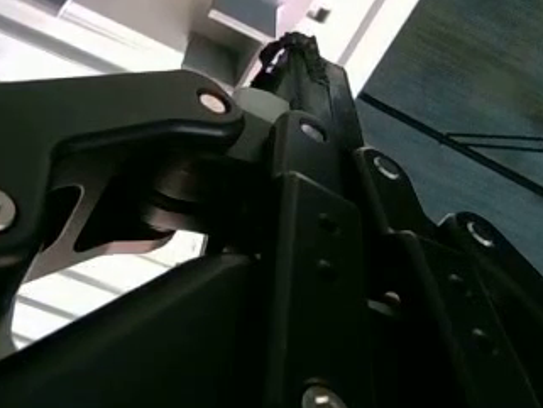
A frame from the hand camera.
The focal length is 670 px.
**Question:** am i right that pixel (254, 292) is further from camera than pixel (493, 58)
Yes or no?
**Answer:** no

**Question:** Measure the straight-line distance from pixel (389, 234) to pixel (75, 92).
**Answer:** 5.4 centimeters

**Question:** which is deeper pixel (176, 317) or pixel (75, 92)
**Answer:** pixel (75, 92)

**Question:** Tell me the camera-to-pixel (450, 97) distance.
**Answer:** 132.0 centimeters

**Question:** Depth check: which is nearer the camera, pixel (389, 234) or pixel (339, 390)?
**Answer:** pixel (339, 390)

